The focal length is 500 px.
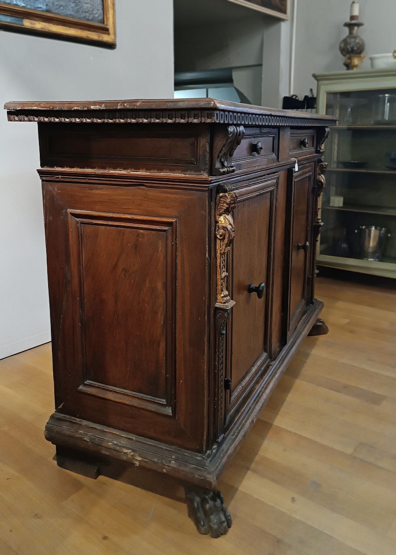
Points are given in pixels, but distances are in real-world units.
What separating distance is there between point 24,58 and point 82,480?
1.76 meters

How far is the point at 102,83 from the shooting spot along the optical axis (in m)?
2.53

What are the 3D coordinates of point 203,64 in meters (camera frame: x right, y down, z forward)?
(0.05, -1.99, 4.70)

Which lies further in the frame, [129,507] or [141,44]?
[141,44]

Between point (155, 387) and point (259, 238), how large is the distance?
1.92ft

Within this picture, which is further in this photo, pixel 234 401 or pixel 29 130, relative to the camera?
pixel 29 130

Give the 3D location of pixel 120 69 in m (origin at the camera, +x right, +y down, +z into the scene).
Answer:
(-0.40, -1.08, 2.60)

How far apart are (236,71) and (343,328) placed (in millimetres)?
2790

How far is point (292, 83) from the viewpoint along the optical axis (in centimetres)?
414

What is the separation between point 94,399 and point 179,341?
14.3 inches

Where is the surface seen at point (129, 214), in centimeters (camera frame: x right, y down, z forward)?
(-18, -17, 132)

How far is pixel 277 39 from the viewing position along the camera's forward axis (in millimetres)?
4020

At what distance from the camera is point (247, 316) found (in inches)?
62.4

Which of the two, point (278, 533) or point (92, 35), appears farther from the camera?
point (92, 35)

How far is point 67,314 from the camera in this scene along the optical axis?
148cm

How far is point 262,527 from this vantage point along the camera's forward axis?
1.34 meters

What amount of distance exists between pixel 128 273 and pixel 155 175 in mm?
284

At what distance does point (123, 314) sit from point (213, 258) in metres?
0.33

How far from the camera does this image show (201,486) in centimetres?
130

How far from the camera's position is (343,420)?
6.15 ft

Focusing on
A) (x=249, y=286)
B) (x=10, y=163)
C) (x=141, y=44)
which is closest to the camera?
(x=249, y=286)

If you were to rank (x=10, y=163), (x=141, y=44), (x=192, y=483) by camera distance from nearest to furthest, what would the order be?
(x=192, y=483) → (x=10, y=163) → (x=141, y=44)

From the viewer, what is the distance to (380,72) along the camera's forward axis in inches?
128
